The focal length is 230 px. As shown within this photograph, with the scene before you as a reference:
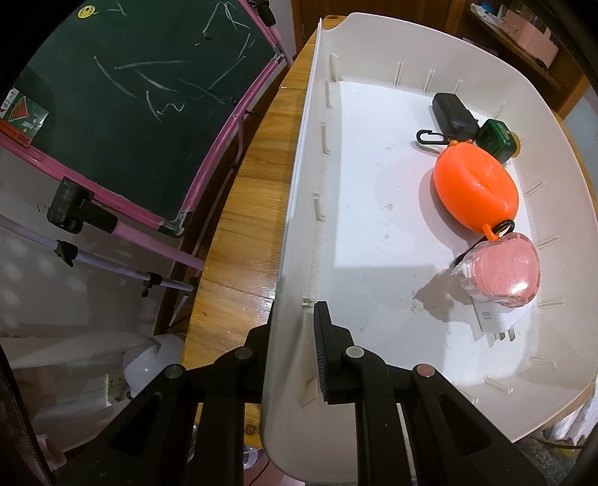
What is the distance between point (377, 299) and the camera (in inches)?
5.75

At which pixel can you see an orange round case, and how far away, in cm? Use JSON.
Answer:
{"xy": [475, 187], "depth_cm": 11.2}

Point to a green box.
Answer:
(497, 138)

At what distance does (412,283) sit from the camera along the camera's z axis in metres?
0.146

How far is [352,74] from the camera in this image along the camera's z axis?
19.2cm

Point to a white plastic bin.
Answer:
[295,209]

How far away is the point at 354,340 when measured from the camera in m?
0.140

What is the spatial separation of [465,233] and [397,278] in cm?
7.4

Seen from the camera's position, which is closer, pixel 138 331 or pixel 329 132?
pixel 329 132

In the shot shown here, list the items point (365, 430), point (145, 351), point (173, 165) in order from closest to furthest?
point (365, 430)
point (173, 165)
point (145, 351)

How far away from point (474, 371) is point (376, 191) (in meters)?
0.167

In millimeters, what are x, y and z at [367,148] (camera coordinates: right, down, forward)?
(58, -87, 177)

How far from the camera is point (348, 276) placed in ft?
0.498

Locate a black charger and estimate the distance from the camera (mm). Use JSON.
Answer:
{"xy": [454, 114], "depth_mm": 155}

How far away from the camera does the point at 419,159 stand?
0.171 m

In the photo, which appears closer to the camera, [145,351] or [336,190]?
[336,190]

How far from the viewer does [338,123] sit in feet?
0.607

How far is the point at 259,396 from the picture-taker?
0.213 feet

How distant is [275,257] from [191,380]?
0.107 metres

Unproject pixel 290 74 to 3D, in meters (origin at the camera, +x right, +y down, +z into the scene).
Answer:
(-0.010, -0.210, 0.216)

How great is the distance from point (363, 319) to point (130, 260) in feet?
2.361

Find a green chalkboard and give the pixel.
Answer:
[123,94]
